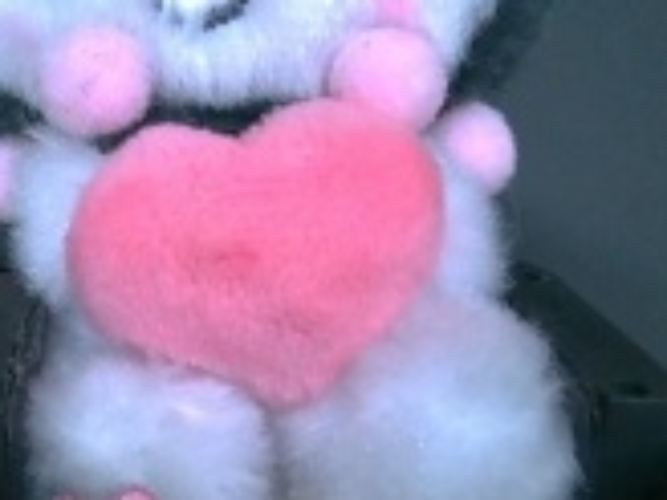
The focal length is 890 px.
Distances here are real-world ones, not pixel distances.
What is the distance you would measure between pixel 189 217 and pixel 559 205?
0.10m

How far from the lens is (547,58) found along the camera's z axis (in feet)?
0.52

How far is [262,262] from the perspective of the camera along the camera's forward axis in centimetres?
5.9

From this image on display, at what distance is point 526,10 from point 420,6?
1.5 cm

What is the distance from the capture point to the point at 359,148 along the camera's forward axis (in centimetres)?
6.3

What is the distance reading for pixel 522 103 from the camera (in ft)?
0.51

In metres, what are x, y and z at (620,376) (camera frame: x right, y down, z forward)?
(0.024, 0.011, 0.080)

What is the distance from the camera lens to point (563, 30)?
15.9 cm

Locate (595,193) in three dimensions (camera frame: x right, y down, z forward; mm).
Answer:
(42, -9, 155)

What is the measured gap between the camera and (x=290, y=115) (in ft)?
0.21

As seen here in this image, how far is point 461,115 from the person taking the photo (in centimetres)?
7.8

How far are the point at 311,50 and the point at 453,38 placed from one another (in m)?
0.01

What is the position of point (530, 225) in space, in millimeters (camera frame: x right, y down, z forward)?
(31, -4, 152)

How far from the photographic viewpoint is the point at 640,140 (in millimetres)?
158

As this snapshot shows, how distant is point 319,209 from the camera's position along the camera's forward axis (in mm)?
61
